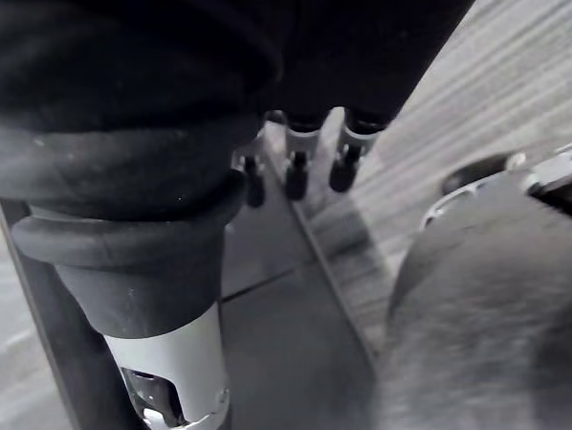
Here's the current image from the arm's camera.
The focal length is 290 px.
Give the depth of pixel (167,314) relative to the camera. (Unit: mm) approximately 61 millimeters
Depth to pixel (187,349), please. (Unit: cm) approximately 6.6 centimeters
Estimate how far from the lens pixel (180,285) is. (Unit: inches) approximately 2.4 inches
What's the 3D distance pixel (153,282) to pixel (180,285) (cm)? approximately 0.6 centimeters
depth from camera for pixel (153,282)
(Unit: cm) approximately 5.6 centimeters
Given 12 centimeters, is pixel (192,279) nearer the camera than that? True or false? true
